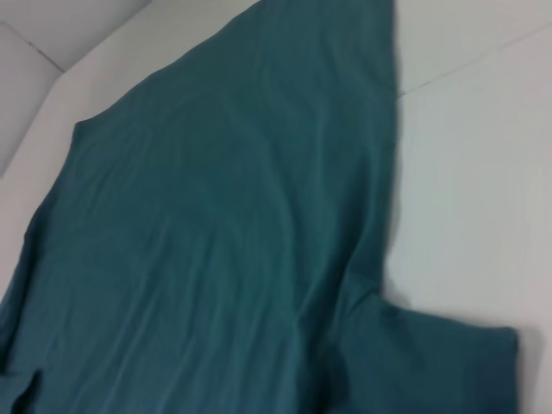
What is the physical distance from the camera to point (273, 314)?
315mm

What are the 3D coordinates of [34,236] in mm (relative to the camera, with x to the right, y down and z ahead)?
(-303, 34, 648)

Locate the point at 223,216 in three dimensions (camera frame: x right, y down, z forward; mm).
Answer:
(-46, 6, 416)

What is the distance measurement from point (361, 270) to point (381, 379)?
6.4 centimetres

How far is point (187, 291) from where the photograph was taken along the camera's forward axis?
389mm

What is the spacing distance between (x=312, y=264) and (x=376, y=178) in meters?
0.068

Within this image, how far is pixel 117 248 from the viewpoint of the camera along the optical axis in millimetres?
505

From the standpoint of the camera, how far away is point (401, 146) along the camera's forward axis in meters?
0.334

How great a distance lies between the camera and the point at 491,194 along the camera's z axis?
272 mm

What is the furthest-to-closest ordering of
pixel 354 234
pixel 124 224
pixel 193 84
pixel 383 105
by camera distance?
pixel 193 84, pixel 124 224, pixel 383 105, pixel 354 234

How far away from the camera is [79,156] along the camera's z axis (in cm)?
72.9

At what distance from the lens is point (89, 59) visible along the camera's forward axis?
3.464 feet

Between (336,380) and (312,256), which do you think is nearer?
(336,380)

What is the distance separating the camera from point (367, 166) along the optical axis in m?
0.338

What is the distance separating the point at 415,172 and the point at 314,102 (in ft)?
0.461

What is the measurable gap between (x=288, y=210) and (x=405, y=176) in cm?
8.8

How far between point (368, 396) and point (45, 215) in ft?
1.828

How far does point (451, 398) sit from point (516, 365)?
0.030 m

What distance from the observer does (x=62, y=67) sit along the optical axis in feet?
3.760

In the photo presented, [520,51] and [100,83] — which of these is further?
[100,83]

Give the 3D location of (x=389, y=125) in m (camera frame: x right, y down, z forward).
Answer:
(0.073, -0.056, 0.351)

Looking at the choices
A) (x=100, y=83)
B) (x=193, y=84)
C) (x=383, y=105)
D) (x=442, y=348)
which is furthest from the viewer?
(x=100, y=83)

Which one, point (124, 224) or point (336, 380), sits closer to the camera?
point (336, 380)
